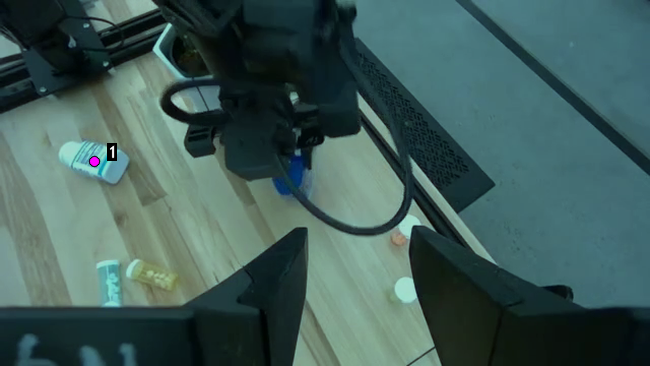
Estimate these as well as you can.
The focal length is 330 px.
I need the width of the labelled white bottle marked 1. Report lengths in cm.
5.1 centimetres

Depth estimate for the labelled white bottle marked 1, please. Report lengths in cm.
48.8 centimetres

